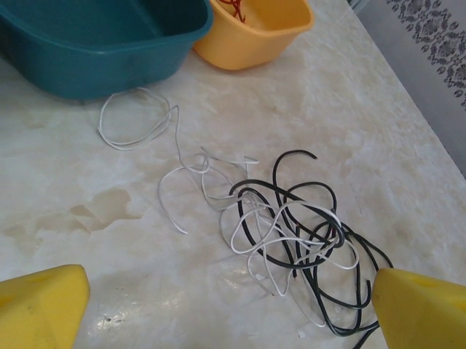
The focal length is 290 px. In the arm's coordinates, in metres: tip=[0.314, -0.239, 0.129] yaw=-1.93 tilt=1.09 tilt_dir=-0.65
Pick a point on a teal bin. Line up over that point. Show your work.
Teal bin: pixel (78, 49)
Where the gripper would land: (142, 315)
Error right in the picture ≈ -0.076 m
Error up in the picture ≈ 0.129 m
Picture right, in the arm's axes = (cos(yaw), sin(yaw)) = (cos(-1.93), sin(-1.93)) = (-0.352, -0.936)
Picture up, in the arm's axes = (-sin(yaw), cos(yaw)) = (0.936, -0.352)
Move = error right × picture right + error up × picture up = -0.076 × (-0.352, -0.936) + 0.129 × (0.936, -0.352) = (0.147, 0.026) m
Goal = tip + move = (0.314, -0.239) + (0.147, 0.026) = (0.461, -0.213) m
Length of the move = √(0.147² + 0.026²) = 0.149 m
Already lined up (within 0.02 m)? 0.149 ≥ 0.02, so no
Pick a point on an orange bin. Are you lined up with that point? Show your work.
Orange bin: pixel (235, 45)
Where the gripper would land: (142, 315)
Error right in the picture ≈ 0.039 m
Error up in the picture ≈ 0.238 m
Picture right, in the arm's axes = (cos(yaw), sin(yaw)) = (cos(-1.93), sin(-1.93)) = (-0.352, -0.936)
Picture up, in the arm's axes = (-sin(yaw), cos(yaw)) = (0.936, -0.352)
Move = error right × picture right + error up × picture up = 0.039 × (-0.352, -0.936) + 0.238 × (0.936, -0.352) = (0.209, -0.120) m
Goal = tip + move = (0.314, -0.239) + (0.209, -0.120) = (0.523, -0.359) m
Length of the move = √(0.209² + (-0.120)²) = 0.241 m
Lined up (within 0.02 m)? 0.241 ≥ 0.02, so no
